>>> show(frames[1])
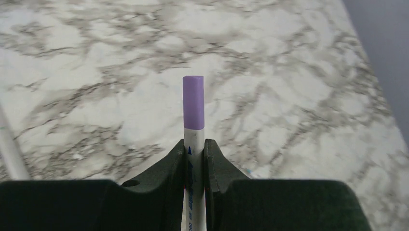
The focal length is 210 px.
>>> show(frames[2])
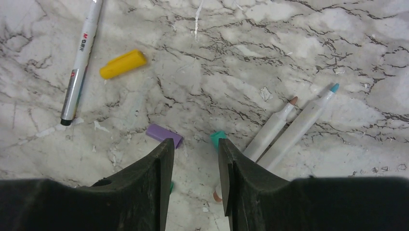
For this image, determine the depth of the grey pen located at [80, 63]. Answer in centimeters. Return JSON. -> {"estimate_cm": 18.1}
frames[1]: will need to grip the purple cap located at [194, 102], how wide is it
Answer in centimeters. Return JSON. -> {"estimate_cm": 1.2}
